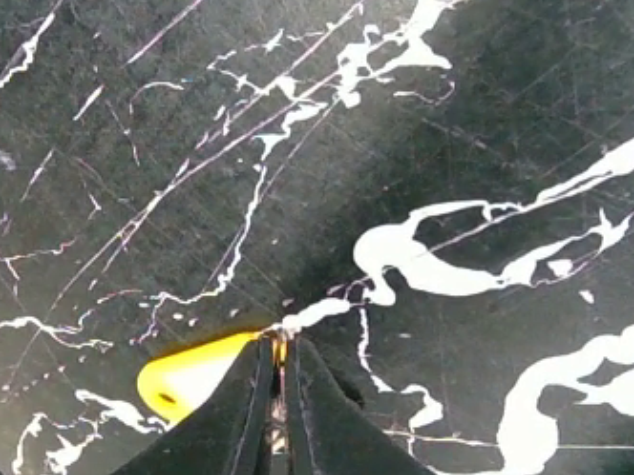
Along the camera's viewing axis, the spot at pixel (186, 73) is 13 centimeters out.
The range from the camera to the spot at pixel (48, 214) is 17 centimeters.
The estimated depth of the spot at pixel (401, 376) from the camera is 15 centimeters.
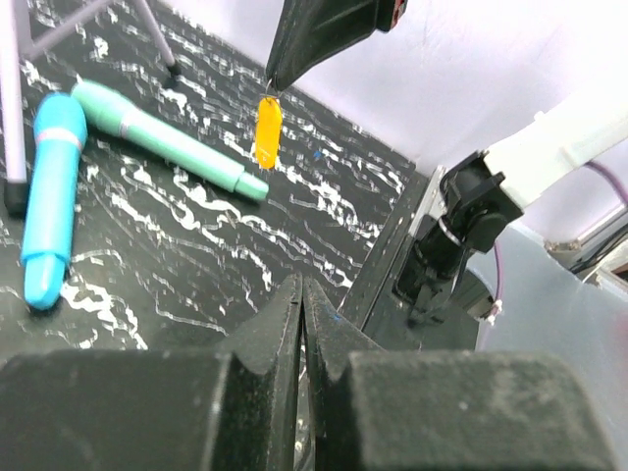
Along the camera's viewing axis, the spot at pixel (586, 245) is 68 centimeters out.
The range from the camera to the spot at pixel (201, 197) is 43 centimeters.
The estimated depth of the spot at pixel (56, 406) from the camera is 3 centimeters.
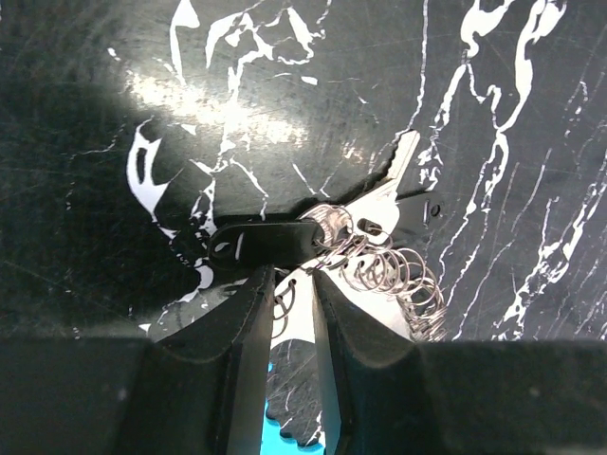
Along the camera's viewing axis, the spot at pixel (525, 177) is 22 centimeters out.
The range from the camera to the spot at pixel (45, 68) is 10 centimeters.
The estimated depth of the spot at pixel (257, 256) from the camera is 15 centimeters.
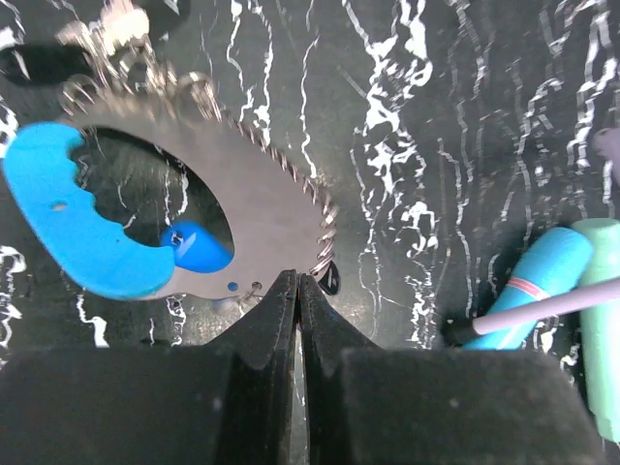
Along the camera's viewing axis, the spot at pixel (41, 366) is 3 centimeters out.
The range from the camera to the spot at pixel (70, 142) is 22 centimeters.
The estimated depth of the spot at pixel (247, 82) from the camera is 26 centimeters.
